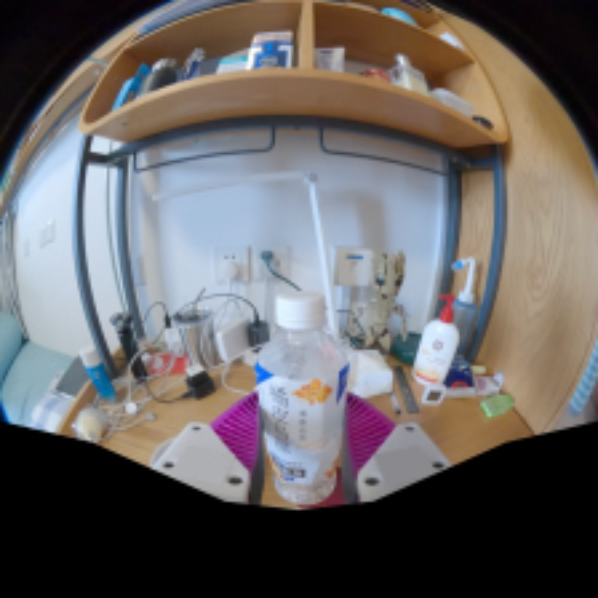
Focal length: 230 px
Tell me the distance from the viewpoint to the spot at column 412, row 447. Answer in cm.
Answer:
7 cm.
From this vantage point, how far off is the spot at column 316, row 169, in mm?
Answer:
462 mm.
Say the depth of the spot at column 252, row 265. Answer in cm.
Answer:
52 cm.
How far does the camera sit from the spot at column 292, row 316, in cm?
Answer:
11 cm.
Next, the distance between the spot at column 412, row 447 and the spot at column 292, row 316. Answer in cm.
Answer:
8 cm.
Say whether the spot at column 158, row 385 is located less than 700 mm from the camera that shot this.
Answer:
Yep.
